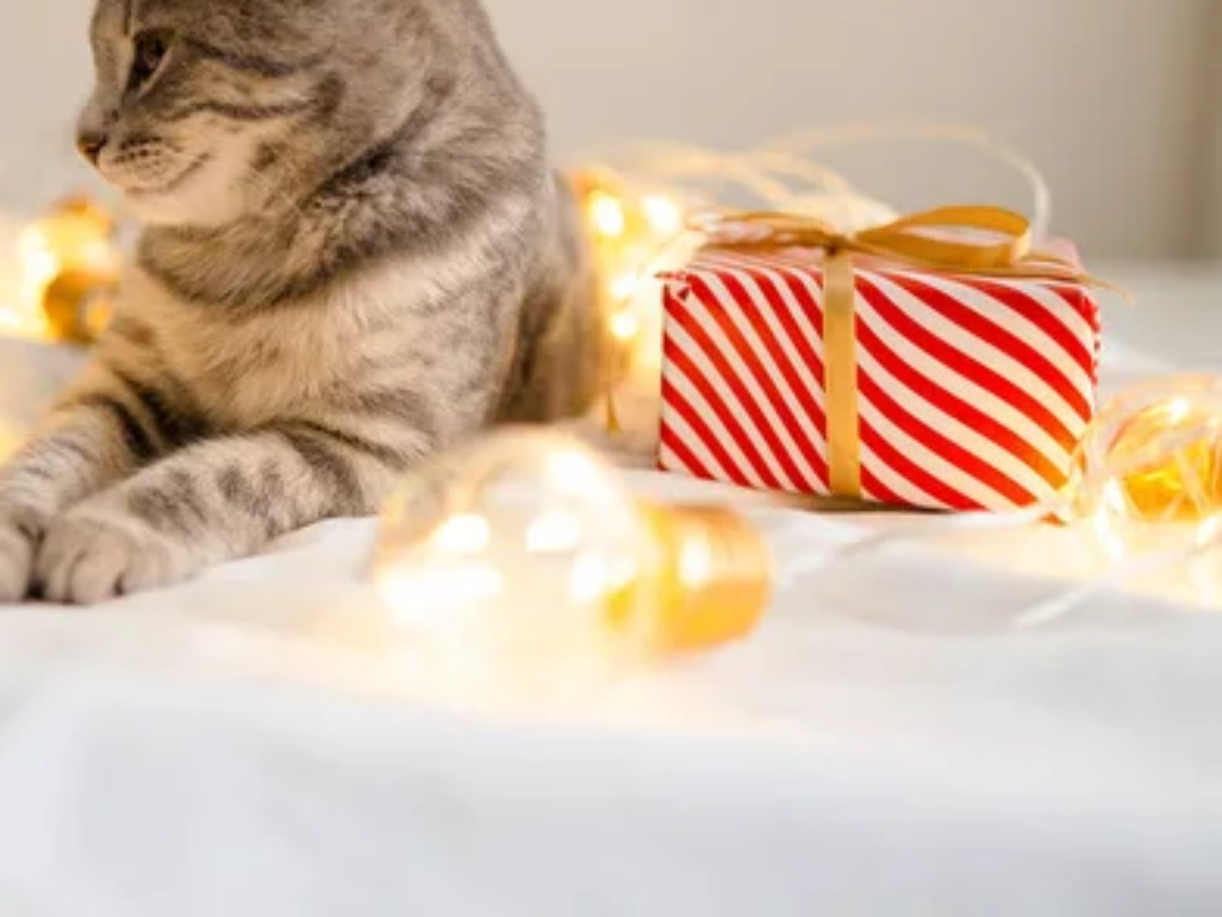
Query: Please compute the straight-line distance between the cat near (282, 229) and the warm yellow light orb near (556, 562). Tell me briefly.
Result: About 15.8 centimeters.
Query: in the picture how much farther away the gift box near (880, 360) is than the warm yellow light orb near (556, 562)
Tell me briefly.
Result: It's 9.4 centimeters farther away.
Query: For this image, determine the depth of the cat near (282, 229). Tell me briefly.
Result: Around 66.6 centimeters.
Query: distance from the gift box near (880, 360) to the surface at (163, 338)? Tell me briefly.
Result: roughly 20.6 centimeters
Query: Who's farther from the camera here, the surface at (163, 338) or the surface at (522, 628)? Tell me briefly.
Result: The surface at (163, 338), by depth.
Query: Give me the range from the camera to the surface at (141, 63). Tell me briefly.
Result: 67.2 centimeters or so.
